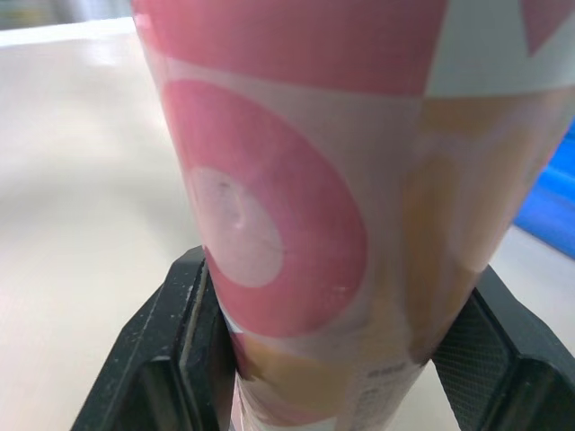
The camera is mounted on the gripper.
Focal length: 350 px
How far off is the surface at (527, 317) from whoever took this picture in inches? Return JSON.
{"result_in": 2.5}
From where this photo was taken, how far away is the surface at (487, 165) in inches? Return JSON.
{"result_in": 2.0}
In the actual world, the surface at (477, 75) is how far from the surface at (269, 149) in inches? Return JSON.
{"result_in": 1.1}
distance from camera to the surface at (472, 360) in inches? Return JSON.
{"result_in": 2.5}
